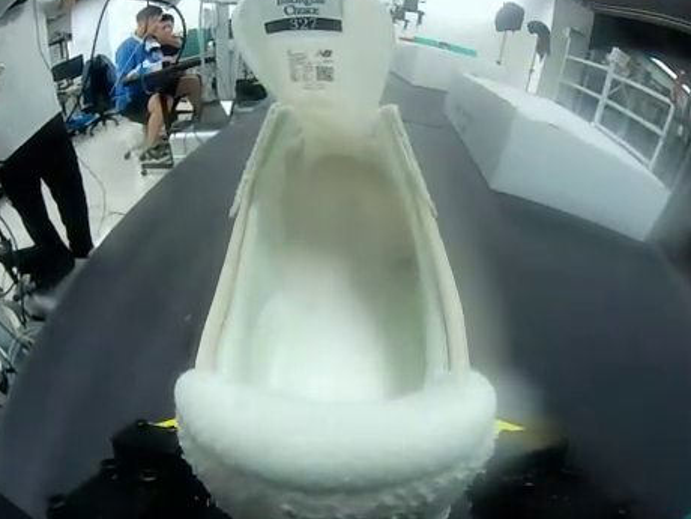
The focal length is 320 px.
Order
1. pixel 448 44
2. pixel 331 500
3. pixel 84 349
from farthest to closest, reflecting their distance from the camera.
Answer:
pixel 448 44, pixel 84 349, pixel 331 500

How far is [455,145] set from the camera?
439mm

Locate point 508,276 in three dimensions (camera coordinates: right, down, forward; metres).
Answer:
(0.127, 0.010, 0.224)

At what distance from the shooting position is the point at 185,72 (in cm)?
191.6

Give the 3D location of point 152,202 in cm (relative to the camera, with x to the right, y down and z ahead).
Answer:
(-18.7, -6.0, 26.5)

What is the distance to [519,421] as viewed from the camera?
0.445 feet

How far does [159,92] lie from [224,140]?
1961mm

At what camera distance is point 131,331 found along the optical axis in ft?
0.516

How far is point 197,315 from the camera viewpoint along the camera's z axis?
17.3 cm

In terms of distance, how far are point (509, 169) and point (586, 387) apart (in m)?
0.246

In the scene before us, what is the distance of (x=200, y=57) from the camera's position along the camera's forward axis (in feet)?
5.248

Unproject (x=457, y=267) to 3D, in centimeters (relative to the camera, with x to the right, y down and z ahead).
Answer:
(8.3, 0.5, 22.5)

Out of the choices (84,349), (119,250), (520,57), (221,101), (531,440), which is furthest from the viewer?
(520,57)

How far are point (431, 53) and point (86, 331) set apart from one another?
3.453ft

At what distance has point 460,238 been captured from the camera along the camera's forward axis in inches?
9.97

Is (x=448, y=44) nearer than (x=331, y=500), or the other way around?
(x=331, y=500)

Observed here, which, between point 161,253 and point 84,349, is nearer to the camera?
point 84,349

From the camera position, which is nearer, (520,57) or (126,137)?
(126,137)

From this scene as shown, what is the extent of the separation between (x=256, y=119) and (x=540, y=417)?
51.8cm

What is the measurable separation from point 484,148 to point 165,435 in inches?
16.40

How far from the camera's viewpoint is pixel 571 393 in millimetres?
148

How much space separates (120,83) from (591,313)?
2568 millimetres

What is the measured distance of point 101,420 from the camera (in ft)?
0.372
